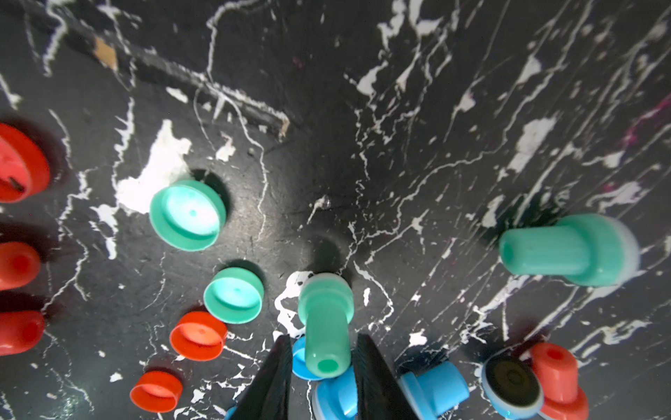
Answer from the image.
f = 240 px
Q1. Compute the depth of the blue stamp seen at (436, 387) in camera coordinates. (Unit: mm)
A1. 127

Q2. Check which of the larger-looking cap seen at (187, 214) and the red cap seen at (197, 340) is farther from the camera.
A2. red cap

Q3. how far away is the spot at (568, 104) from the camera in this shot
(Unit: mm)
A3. 84

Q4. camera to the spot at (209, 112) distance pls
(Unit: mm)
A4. 83

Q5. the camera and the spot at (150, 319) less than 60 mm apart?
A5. No

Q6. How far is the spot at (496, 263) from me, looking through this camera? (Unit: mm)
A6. 112

